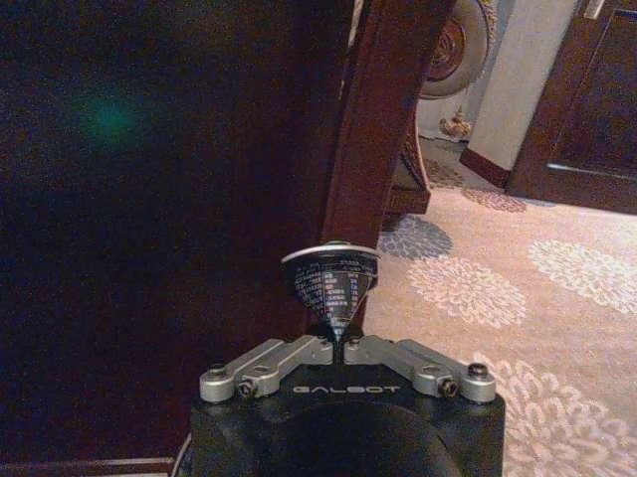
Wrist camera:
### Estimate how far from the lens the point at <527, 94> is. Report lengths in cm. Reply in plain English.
Measured from the camera, the point at <527, 94> is 183.9 cm away.

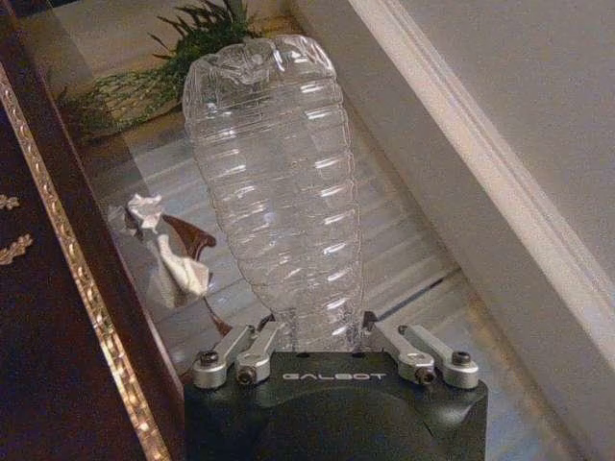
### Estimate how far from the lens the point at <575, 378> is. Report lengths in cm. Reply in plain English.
Measured from the camera, the point at <575, 378> is 208.6 cm away.

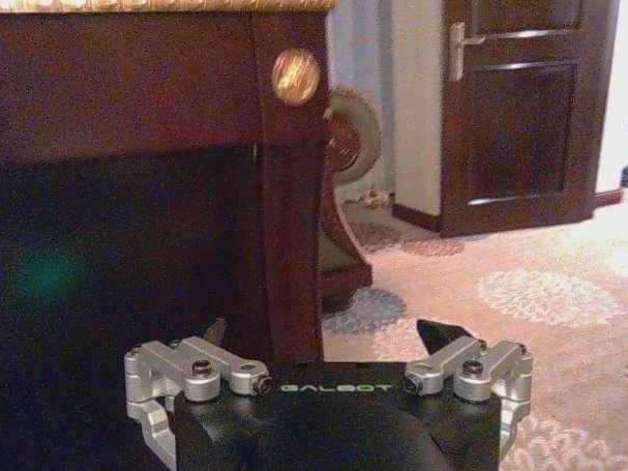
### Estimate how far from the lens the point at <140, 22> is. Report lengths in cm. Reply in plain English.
Measured from the camera, the point at <140, 22> is 31.5 cm away.

